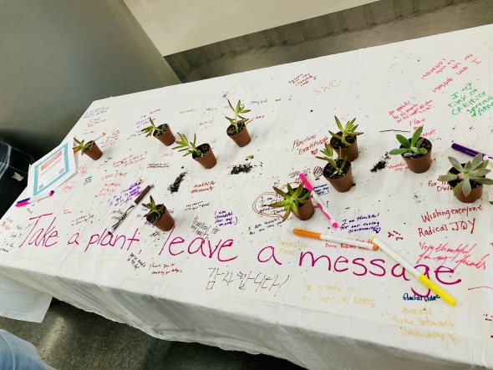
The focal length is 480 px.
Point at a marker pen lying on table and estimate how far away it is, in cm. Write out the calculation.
Location: (415, 273)
Opposite edges: (371, 238), (454, 304)
Span in pixels = sqrt((454 - 371)**2 + (304 - 238)**2) = 106 px
Actual span ~ 14.2 cm
Depth = focal length * actual span / span in pixels = 480 * 14.2 / 106 = 64.3 cm
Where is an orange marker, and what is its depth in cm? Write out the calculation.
Location: (333, 239)
Opposite edges: (292, 230), (378, 247)
Span in pixels = sqrt((378 - 292)**2 + (247 - 230)**2) = 88 px
Actual span ~ 13.8 cm
Depth = focal length * actual span / span in pixels = 480 * 13.8 / 88 = 75.3 cm
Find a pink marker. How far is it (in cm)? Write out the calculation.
Location: (318, 201)
Opposite edges: (300, 174), (336, 228)
Span in pixels = sqrt((336 - 300)**2 + (228 - 174)**2) = 65 px
Actual span ~ 10.4 cm
Depth = focal length * actual span / span in pixels = 480 * 10.4 / 65 = 76.8 cm
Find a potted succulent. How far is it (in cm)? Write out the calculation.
Location: (337, 170)
Opposite edges: (325, 143), (348, 190)
Span in pixels = sqrt((348 - 325)**2 + (190 - 143)**2) = 52 px
Actual span ~ 8.5 cm
Depth = focal length * actual span / span in pixels = 480 * 8.5 / 52 = 78.5 cm
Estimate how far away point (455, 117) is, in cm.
80.1
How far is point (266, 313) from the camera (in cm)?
71.8
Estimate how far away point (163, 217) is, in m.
0.876
